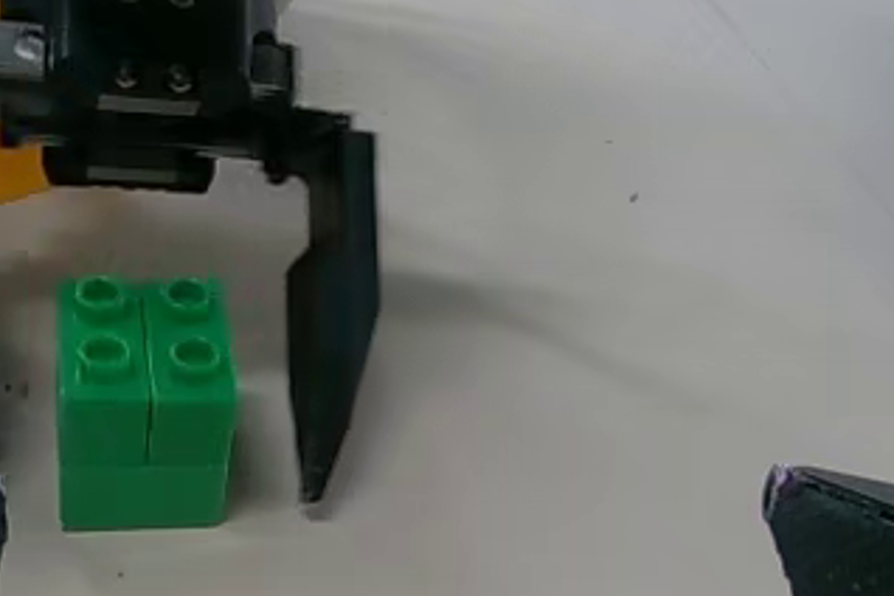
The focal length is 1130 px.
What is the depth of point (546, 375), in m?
0.267
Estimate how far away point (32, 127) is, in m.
0.218
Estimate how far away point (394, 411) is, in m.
0.252
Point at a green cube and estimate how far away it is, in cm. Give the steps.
Pixel: (181, 313)
Edges: (186, 279), (193, 464)
Apparent size = sqrt((193 - 186)**2 + (464 - 279)**2) = 185 px
Physical size ~ 3.5 cm
Depth = focal length * physical size / apparent size = 1130 * 3.5 / 185 = 21.4 cm
